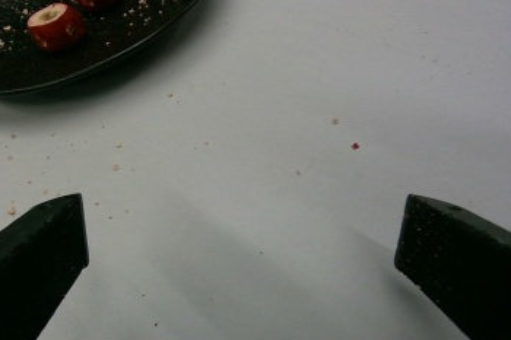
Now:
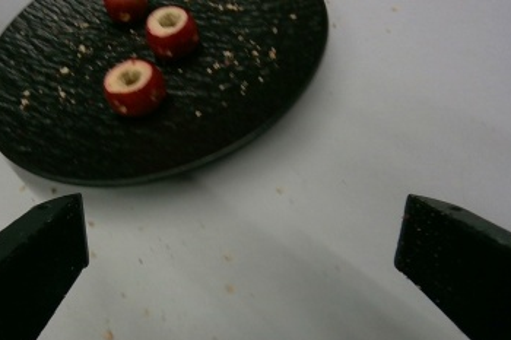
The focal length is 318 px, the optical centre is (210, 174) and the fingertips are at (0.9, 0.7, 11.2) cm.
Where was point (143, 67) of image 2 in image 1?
[60, 7]
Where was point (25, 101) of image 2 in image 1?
out of view
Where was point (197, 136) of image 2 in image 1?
[103, 57]
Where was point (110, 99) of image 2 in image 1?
[32, 35]
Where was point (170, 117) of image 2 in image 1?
[86, 49]
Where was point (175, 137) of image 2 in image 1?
[86, 61]
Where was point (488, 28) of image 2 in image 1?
out of view
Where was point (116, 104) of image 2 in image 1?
[37, 38]
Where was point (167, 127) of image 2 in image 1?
[80, 56]
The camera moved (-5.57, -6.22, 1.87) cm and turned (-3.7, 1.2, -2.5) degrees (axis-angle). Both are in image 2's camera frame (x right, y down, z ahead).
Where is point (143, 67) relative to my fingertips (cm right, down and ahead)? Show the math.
Same point in image 1: (60, 7)
Lens distortion: small
With the camera's turn undone = (60, 7) rotated by (3.7, -1.2, 2.5) degrees = (54, -29)
Disparity in y = -29 - 67 = -96 px
Pixels from centre = -29 - 174 = -203 px
Depth = (focal length * move down - pixels from centre * move ahead) / disparity = (318 * (-6.22) - (-203) * 1.87) / (-96) = (-1977.96 - (-379.61)) / (-96) = -1598.35 / (-96) = 16.6 cm
Right of the camera = (x - centre x) * depth / focal length = (143 - 210) * 16.6 / 318 = -3.5 cm
Down from the camera = (y - centre y) * depth / focal length = (67 - 174) * 16.6 / 318 = -5.6 cm
Offset = (right, down, depth) - fingertips = (-3.5, -5.6, 16.6) - (0.9, 0.7, 11.2) = (-4.4, -6.3, 5.4) cm
Between the fingers? no
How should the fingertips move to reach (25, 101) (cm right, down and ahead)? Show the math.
Same point in image 1: out of view, so can't triangulate
Depth: about 18.5 cm
Right of the camera = (x - centre x) * depth / focal length = (25 - 210) * 18.5 / 318 = -10.8 cm
Down from the camera = (y - centre y) * depth / focal length = (101 - 174) * 18.5 / 318 = -4.2 cm
Offset = (right, down, depth) - fingertips = (-10.8, -4.2, 18.5) - (0.9, 0.7, 11.2) = (-11.7, -4.9, 7.3) cm
Between the fingers? no
